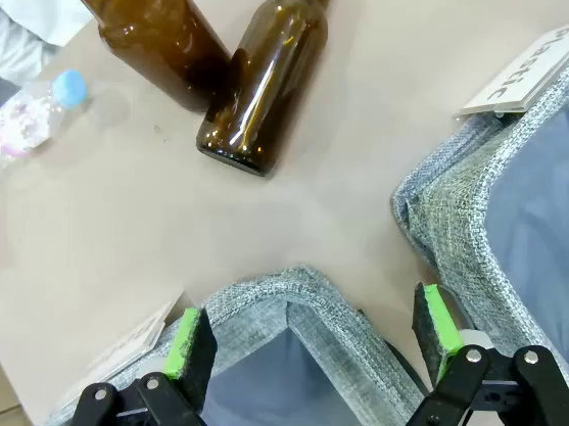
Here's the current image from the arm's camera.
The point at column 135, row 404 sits ninety-one millimetres from the camera.
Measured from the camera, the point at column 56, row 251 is two hundred ninety-three millimetres away.
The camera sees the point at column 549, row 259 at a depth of two hundred twelve millimetres.
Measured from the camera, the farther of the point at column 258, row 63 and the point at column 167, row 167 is the point at column 167, row 167.
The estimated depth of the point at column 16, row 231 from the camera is three hundred six millimetres.
